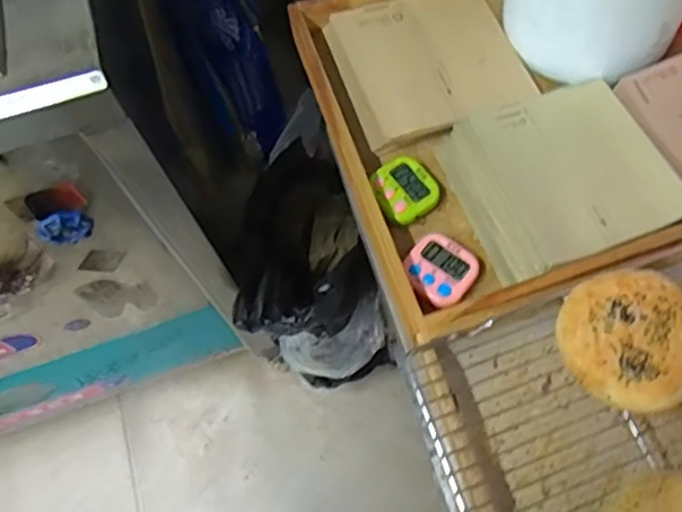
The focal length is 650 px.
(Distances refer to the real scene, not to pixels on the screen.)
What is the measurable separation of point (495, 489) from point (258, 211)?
30.42 inches

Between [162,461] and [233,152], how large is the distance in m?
0.679

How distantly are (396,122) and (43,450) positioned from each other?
1124 millimetres

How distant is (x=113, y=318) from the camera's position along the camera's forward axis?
1029mm

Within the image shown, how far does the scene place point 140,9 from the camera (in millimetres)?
888

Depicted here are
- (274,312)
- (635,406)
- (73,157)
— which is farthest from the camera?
(274,312)

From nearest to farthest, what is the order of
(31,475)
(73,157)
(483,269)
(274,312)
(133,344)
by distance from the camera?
(483,269) < (73,157) < (274,312) < (133,344) < (31,475)

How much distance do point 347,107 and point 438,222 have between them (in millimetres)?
156

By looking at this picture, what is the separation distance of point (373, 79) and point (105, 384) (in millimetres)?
839

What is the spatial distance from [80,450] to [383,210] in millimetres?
1048

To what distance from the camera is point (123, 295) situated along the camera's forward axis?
3.219ft

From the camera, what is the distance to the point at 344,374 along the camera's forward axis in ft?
3.836

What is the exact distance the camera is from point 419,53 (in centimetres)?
68.8

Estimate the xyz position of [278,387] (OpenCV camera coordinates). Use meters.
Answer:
(-0.128, 0.275, 1.390)

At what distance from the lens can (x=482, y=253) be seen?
2.029 feet

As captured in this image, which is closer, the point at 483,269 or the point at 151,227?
the point at 483,269

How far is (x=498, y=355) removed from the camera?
1.735 ft

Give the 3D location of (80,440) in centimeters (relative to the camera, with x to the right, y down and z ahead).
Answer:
(-52.5, 37.4, 139.8)

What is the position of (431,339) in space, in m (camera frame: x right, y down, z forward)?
(0.077, 0.070, 0.537)

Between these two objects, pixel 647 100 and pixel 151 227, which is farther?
pixel 151 227

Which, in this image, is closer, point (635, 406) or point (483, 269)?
point (635, 406)

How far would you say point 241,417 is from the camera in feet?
4.554

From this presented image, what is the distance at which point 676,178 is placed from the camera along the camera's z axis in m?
0.584
